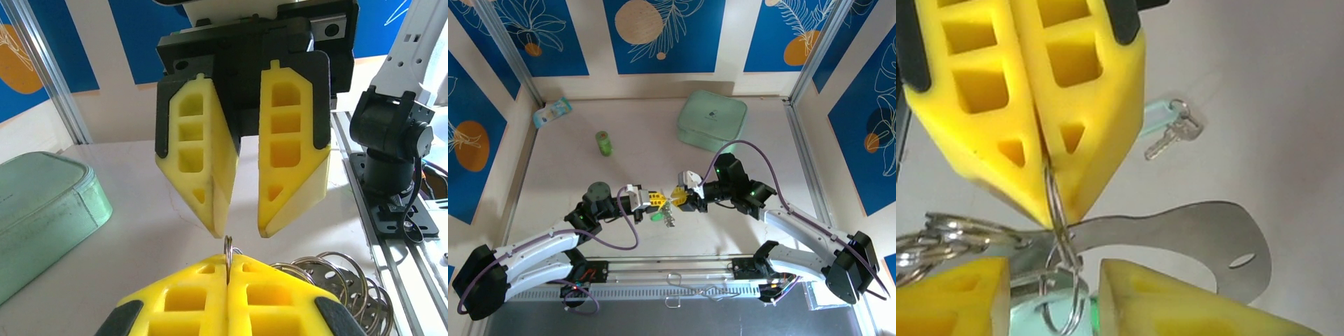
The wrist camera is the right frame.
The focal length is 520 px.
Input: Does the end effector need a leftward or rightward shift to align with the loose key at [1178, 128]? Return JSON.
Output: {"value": "right"}
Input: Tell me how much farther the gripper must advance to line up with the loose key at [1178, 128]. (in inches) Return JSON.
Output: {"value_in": 10.2}
